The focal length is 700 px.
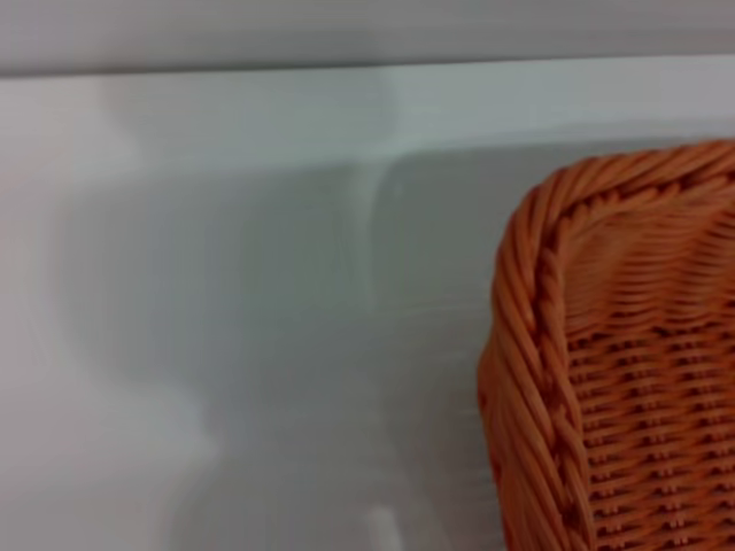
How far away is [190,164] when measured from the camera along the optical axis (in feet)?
1.144

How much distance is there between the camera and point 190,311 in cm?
33.0

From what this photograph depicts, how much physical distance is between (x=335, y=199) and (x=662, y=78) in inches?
8.06

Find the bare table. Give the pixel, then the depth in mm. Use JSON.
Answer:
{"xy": [231, 346], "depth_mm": 328}

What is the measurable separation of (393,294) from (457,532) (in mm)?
116

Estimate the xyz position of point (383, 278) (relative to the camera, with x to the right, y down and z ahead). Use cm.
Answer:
(1.2, 0.0, 35.0)

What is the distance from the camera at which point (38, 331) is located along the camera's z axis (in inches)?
12.83

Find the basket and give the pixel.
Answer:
(609, 380)

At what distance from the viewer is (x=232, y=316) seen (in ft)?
1.087

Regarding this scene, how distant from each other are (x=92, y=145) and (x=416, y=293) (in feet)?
0.576

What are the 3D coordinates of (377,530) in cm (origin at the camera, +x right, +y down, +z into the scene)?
(0.8, 11.5, 32.1)

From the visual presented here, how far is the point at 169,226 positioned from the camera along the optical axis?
1.113ft

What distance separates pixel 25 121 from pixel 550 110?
0.274m

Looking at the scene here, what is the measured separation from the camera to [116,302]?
327 millimetres

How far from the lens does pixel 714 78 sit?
410 millimetres

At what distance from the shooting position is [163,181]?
1.130ft
